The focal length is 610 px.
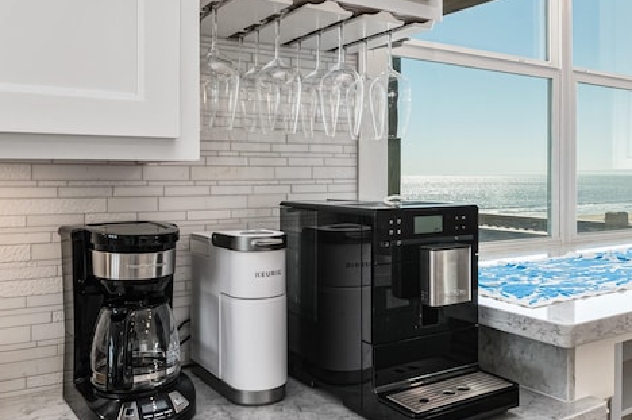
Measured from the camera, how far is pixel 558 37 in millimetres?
2644

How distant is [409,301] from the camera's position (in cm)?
125

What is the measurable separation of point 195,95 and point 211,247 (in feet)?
1.20

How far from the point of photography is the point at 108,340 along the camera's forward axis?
1.22 m

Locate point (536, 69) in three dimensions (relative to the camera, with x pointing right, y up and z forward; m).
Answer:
(0.95, 0.60, 2.58)

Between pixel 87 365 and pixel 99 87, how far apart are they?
0.58 m

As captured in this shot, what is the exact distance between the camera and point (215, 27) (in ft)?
4.49

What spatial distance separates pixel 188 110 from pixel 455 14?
1539mm

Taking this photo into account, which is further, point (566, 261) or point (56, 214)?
point (566, 261)

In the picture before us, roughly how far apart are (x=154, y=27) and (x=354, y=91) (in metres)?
0.60

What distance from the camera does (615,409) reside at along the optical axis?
1.92 meters

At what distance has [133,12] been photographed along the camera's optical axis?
1.08 m

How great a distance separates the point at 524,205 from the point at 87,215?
1826 mm

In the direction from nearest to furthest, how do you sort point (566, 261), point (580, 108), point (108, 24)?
point (108, 24)
point (566, 261)
point (580, 108)

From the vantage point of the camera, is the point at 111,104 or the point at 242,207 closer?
the point at 111,104

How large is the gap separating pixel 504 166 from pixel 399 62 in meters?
0.70

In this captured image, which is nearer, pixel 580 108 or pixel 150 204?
pixel 150 204

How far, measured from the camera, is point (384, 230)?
3.98ft

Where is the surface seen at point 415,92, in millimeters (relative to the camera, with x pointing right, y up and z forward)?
(366, 433, 2240)

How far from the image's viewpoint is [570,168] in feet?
8.76

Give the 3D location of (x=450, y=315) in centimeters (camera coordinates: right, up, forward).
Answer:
(29, -23, 131)

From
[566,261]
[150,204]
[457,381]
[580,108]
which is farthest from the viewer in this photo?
[580,108]

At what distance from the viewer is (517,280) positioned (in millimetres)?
1769
